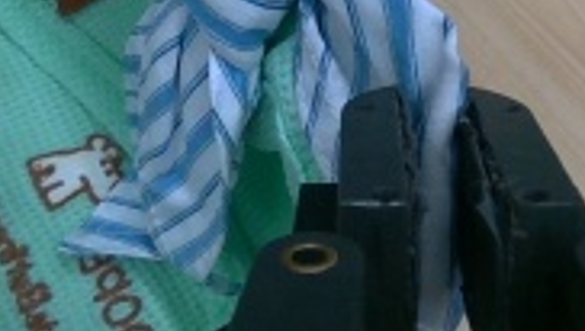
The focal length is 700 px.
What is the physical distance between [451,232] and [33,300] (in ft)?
0.412

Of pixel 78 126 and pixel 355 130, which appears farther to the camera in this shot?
pixel 78 126

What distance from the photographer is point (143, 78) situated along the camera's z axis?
0.120 meters

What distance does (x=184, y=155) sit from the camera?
0.359 ft

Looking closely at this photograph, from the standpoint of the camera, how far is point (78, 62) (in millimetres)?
198

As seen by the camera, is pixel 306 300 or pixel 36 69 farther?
pixel 36 69

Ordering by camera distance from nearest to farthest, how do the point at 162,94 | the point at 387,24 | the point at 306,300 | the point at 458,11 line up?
the point at 306,300 → the point at 387,24 → the point at 162,94 → the point at 458,11

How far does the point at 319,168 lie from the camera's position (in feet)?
0.312

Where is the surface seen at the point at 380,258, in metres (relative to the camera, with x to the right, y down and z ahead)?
(0.009, 0.009, 0.072)

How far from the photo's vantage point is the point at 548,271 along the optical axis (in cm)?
7.0

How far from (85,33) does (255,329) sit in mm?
160

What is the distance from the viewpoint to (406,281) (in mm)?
73

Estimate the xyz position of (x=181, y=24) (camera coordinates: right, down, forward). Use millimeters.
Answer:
(-17, -22, 107)

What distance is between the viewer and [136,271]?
18.4cm

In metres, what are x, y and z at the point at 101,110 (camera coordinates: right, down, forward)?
(-0.051, -0.015, 0.194)

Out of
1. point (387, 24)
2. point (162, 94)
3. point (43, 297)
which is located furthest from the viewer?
point (43, 297)

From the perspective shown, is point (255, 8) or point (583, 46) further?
point (583, 46)

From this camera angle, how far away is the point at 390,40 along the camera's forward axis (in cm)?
8.6

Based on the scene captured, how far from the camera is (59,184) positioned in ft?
0.617

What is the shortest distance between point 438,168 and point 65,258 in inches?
4.91

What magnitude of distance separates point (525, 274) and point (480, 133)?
0.062 ft

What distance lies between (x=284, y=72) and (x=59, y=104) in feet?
0.373
